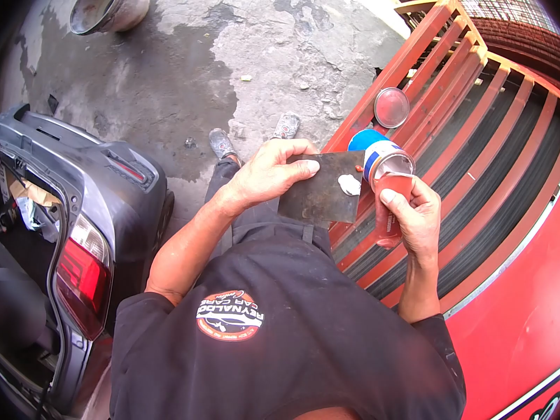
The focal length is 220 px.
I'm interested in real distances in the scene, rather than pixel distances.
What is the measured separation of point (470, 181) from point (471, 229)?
0.177 metres

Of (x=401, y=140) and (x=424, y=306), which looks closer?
(x=424, y=306)

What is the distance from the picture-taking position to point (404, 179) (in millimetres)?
246

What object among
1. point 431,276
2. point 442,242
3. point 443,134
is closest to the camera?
point 431,276

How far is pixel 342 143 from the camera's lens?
72.6 centimetres

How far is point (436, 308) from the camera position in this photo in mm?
293

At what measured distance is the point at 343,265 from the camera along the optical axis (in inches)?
38.61

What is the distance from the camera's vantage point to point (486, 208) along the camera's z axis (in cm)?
49.9

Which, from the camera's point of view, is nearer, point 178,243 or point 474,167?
point 178,243

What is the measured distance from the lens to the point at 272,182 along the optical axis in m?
0.256

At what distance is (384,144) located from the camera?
598 millimetres

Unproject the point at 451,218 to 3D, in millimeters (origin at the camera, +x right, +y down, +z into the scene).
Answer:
(707, 28, 687)

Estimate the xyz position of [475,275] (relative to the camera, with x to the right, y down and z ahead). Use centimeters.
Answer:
(67.9, 22.3, 49.2)

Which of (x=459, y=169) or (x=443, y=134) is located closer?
(x=459, y=169)

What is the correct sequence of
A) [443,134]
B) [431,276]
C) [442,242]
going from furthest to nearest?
[443,134] > [442,242] > [431,276]

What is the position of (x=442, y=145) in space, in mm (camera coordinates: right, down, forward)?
(811, -339, 826)

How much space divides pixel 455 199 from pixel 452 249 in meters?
0.190

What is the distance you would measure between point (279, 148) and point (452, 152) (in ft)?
2.631

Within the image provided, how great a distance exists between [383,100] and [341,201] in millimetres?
546

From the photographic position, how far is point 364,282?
0.874 meters

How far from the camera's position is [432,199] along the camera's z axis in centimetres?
23.5

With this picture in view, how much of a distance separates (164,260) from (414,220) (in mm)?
358

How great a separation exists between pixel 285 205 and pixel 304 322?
6.98 inches
